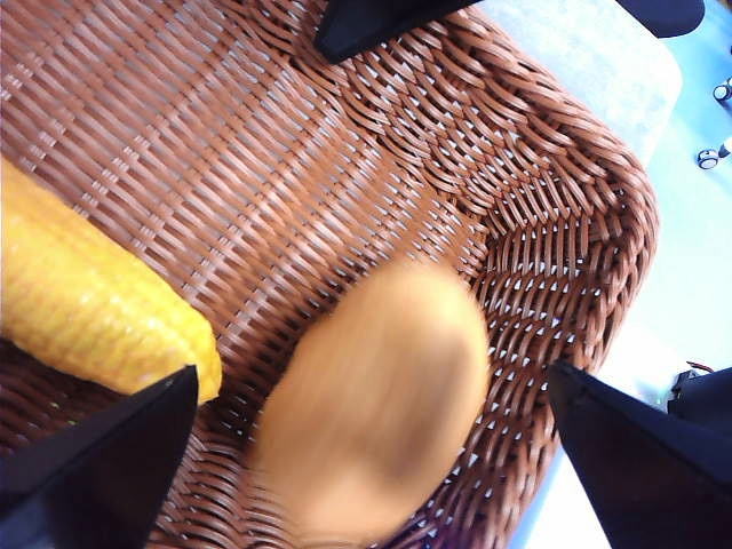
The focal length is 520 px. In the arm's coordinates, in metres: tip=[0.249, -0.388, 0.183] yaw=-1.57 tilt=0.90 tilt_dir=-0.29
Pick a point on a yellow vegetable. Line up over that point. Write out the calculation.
Yellow vegetable: at (93, 310)
Where the gripper would land: (293, 447)
Gap right in the image ≈ -0.081 m
Gap up in the image ≈ 0.039 m
Image right, in the arm's axes = (cos(yaw), sin(yaw)) = (cos(-1.57), sin(-1.57)) = (0.001, -1.000)
Image up, in the arm's axes = (-sin(yaw), cos(yaw)) = (1.000, 0.001)
Move = gap right × image right + gap up × image up = -0.081 × (0.001, -1.000) + 0.039 × (1.000, 0.001) = (0.039, 0.081) m
New position = tip + move = (0.249, -0.388) + (0.039, 0.081) = (0.288, -0.307) m
Distance to move = √(0.039² + 0.081²) = 0.090 m
Lined up before the move (within 0.02 m)? 0.090 ≥ 0.02, so no
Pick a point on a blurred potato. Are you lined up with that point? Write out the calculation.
Blurred potato: at (372, 424)
Where the gripper would land: (293, 447)
Gap right in the image ≈ 0.029 m
Gap up in the image ≈ 0.007 m
Image right, in the arm's axes = (cos(yaw), sin(yaw)) = (cos(-1.57), sin(-1.57)) = (0.001, -1.000)
Image up, in the arm's axes = (-sin(yaw), cos(yaw)) = (1.000, 0.001)
Move = gap right × image right + gap up × image up = 0.029 × (0.001, -1.000) + 0.007 × (1.000, 0.001) = (0.007, -0.029) m
New position = tip + move = (0.249, -0.388) + (0.007, -0.029) = (0.256, -0.417) m
Distance to move = √(0.007² + (-0.029)²) = 0.030 m
Lined up (within 0.02 m)? 0.030 ≥ 0.02, so no
